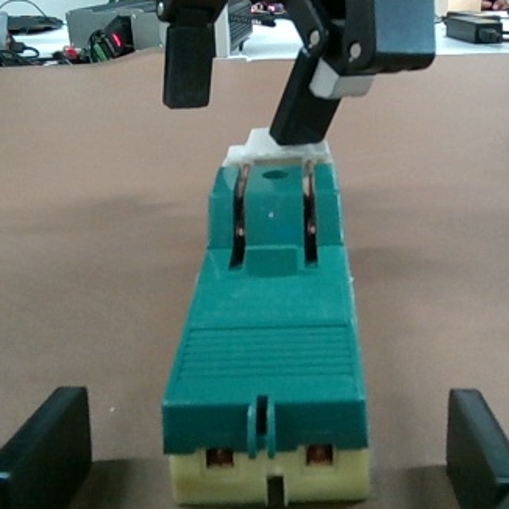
End effector frame, image vertical: up or down toward the load switch at (x=266, y=363)? Reply in plain English. Should be up.
